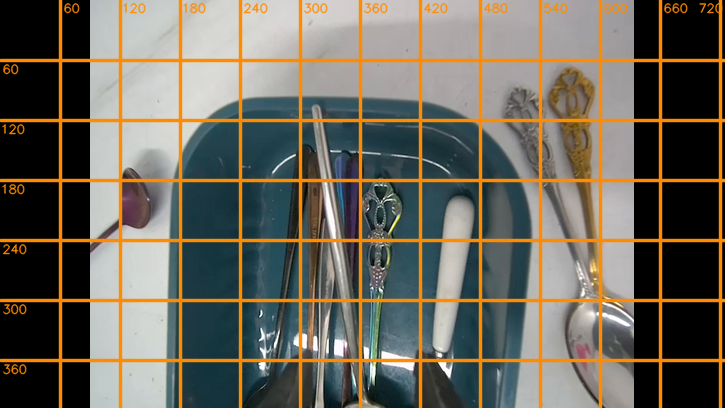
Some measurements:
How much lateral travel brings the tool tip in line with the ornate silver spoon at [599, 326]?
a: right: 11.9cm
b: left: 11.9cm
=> a
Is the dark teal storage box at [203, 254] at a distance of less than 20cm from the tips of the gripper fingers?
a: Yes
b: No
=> a
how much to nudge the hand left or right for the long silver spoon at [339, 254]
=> left: 1.3cm
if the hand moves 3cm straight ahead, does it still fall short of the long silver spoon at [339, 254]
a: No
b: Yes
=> b
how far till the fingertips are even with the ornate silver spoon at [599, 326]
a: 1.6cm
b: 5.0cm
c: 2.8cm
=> b
